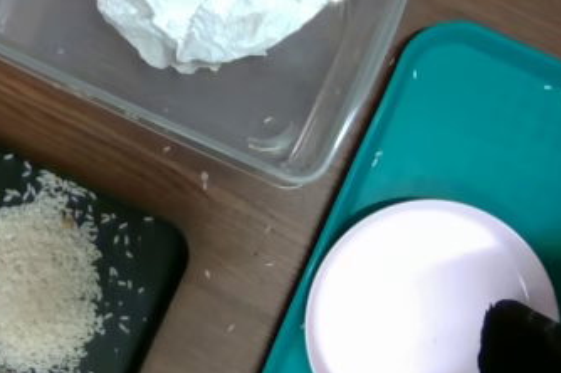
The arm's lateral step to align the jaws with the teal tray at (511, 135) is 225 mm right.
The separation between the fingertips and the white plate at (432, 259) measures 365 mm.
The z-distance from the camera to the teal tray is 426 mm.
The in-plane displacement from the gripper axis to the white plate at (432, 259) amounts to 160 mm right and 201 mm down.
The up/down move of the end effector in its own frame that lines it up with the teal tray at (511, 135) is 120 mm down.
